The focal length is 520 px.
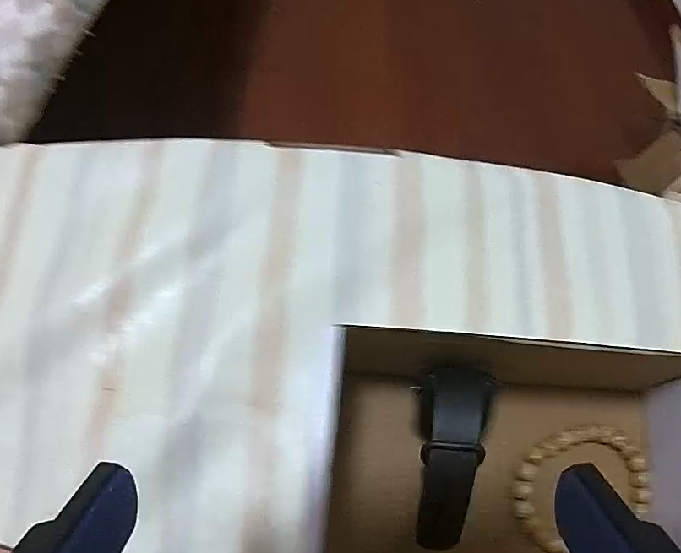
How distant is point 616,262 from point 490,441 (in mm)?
128

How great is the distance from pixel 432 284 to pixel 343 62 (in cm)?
74.1

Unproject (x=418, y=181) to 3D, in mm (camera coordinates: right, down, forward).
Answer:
(42, -51, 275)

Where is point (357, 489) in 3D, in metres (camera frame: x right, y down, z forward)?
(0.008, 0.094, 0.215)

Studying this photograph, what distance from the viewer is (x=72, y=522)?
0.08m

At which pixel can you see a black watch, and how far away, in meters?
(452, 445), 0.181 meters

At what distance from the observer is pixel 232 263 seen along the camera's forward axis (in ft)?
0.82

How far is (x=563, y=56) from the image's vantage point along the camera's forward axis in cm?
94.5

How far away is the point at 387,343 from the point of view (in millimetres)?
187

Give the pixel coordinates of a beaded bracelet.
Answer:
(536, 457)

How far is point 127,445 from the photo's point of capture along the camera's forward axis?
215 millimetres

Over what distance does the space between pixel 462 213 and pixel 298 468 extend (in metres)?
0.15

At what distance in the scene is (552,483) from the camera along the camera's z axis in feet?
0.71

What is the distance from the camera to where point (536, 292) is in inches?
10.08

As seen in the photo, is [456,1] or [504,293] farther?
[456,1]

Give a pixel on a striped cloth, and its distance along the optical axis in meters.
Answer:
(137, 268), 0.248 meters

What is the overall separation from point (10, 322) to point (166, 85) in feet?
2.36

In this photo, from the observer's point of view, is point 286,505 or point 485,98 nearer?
point 286,505

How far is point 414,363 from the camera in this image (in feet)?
0.68

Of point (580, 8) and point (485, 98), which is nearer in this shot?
point (485, 98)

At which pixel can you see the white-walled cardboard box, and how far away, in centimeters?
(318, 462), 15.4 centimeters
